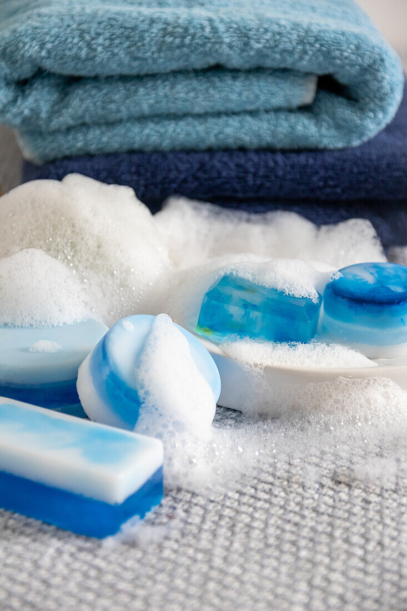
Measured from the camera, the farther of the swirled blue soap at x=134, y=381 and the rectangular soap bar at x=255, y=312 is the rectangular soap bar.
To grasp the swirled blue soap at x=134, y=381, the gripper must open about 6 cm.
Going straight from the rectangular soap bar at x=255, y=312 to the swirled blue soap at x=134, y=381 covers 9 cm.
